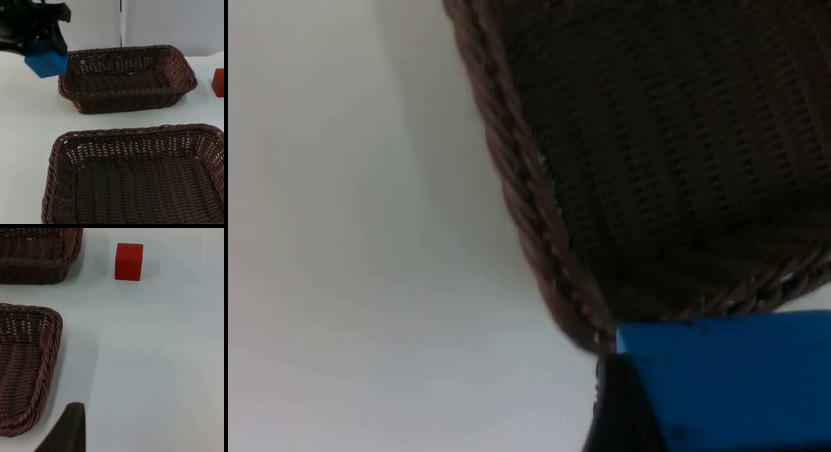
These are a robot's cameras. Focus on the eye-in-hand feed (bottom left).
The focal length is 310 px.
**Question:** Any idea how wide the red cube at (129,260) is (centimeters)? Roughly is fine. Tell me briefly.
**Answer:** About 5 cm, judging by the image.

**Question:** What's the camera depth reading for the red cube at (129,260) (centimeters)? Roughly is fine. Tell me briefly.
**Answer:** Close to 56 cm.

